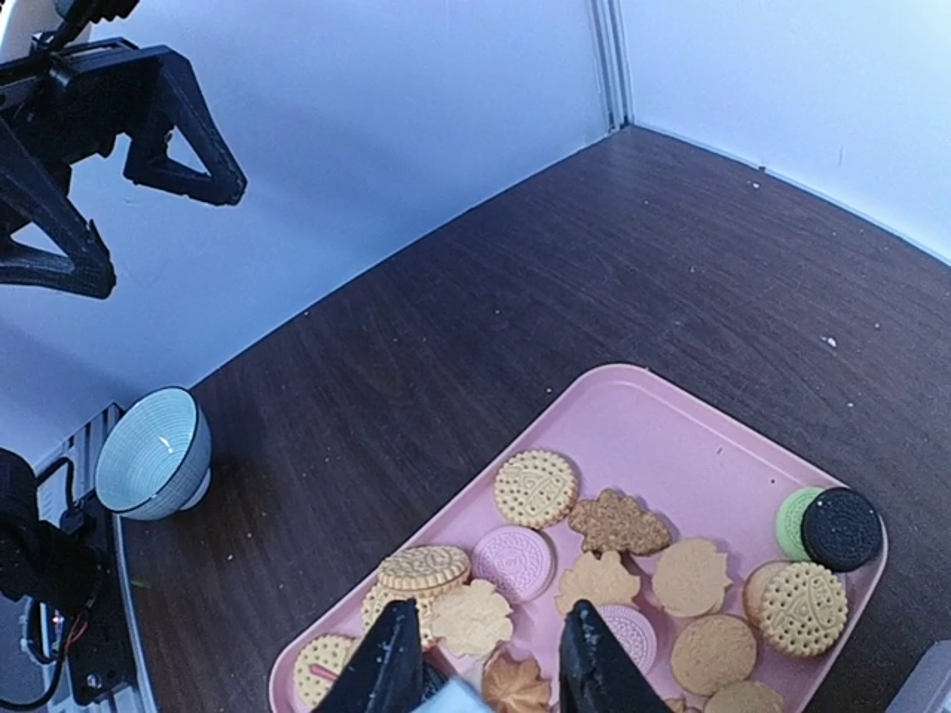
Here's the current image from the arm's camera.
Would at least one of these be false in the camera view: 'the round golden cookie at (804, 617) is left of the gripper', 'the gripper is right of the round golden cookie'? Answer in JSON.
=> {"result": "yes"}
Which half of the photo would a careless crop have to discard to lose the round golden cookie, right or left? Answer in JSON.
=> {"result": "right"}
